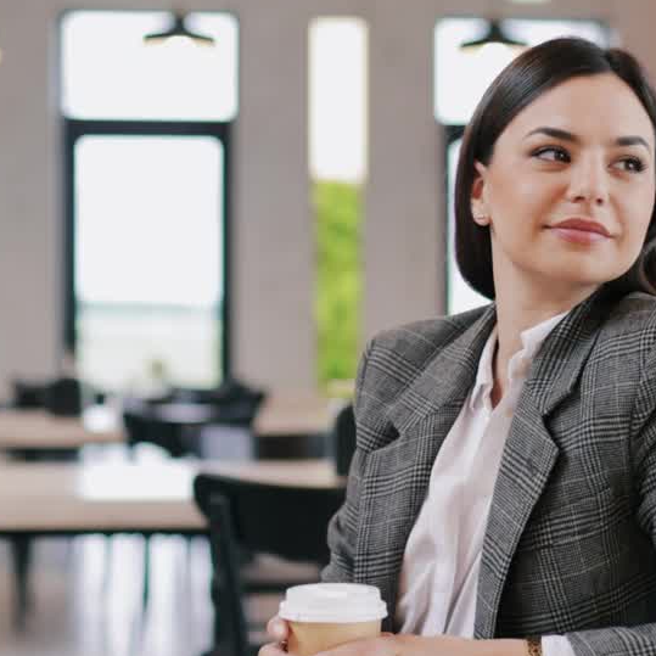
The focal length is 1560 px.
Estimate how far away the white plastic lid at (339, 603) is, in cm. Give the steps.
Endpoints: (279, 604), (387, 604)
Physical size: about 8.5 cm
Size in the image = 387 - 279 = 108 px
Distance from the camera = focal length * physical size / size in the image = 1560 * 8.5 / 108 = 122.8 cm
